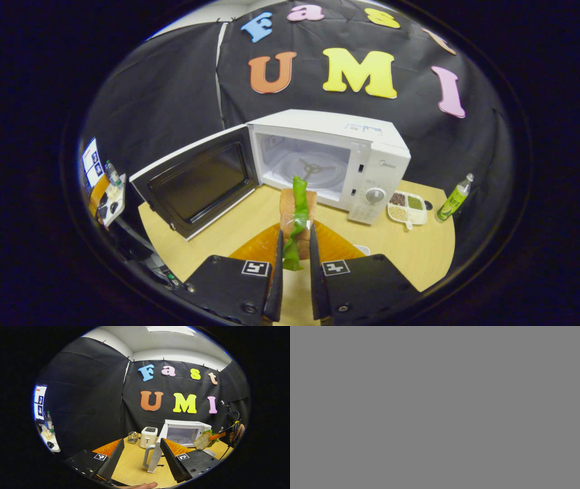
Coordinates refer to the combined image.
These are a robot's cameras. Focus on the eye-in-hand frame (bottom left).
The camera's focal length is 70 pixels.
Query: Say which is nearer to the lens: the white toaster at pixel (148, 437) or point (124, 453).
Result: point (124, 453)
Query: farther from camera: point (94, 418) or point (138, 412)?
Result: point (138, 412)
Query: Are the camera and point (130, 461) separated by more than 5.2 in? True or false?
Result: True
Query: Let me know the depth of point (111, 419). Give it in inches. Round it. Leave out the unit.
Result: 33
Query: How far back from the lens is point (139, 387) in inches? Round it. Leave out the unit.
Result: 38
